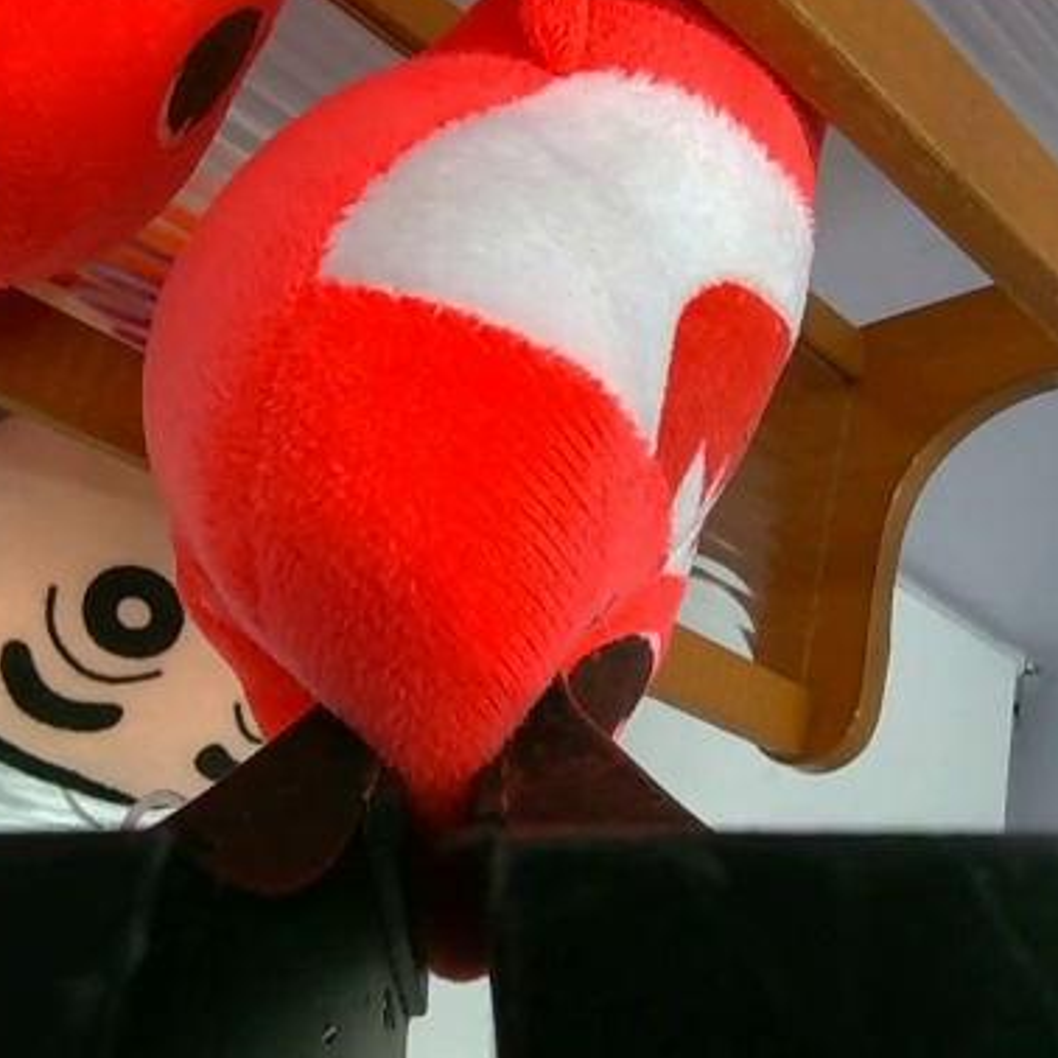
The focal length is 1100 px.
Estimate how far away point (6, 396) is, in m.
0.197
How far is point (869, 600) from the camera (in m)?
0.324
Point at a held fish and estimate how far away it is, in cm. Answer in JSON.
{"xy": [477, 387], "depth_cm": 10.2}
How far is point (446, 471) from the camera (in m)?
0.100
